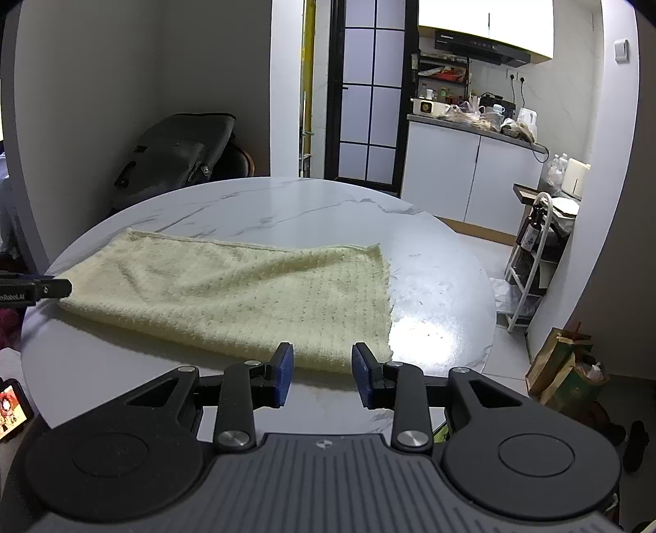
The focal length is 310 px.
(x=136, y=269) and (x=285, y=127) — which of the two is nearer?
(x=136, y=269)

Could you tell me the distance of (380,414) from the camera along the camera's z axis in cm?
17.6

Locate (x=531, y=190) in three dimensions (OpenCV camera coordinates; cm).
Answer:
(115.7, -48.7, 137.4)

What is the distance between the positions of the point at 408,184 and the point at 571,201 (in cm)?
118.3

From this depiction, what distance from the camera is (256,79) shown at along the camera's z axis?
79.5 centimetres

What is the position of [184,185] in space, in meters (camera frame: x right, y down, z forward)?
(-0.402, -0.262, 0.778)

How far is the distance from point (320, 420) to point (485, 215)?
216.1 cm

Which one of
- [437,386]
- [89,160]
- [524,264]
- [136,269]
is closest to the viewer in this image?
[437,386]

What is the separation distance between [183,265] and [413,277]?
243 mm

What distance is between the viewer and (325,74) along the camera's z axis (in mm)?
2183

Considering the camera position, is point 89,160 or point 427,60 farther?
point 427,60

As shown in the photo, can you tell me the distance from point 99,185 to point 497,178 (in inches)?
85.94

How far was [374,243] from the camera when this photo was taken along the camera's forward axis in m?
0.37

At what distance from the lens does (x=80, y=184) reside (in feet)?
2.26

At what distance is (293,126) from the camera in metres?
1.05

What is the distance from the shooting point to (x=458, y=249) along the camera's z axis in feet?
1.20

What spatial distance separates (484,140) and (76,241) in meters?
2.10

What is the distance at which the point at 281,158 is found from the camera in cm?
102.7

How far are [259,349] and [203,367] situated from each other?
44mm

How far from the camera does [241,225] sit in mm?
395

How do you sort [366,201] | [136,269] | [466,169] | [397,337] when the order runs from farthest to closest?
[466,169]
[366,201]
[136,269]
[397,337]

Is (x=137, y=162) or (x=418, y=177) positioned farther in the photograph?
(x=418, y=177)

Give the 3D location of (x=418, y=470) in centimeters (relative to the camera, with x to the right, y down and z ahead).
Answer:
(1.7, 3.5, 4.6)
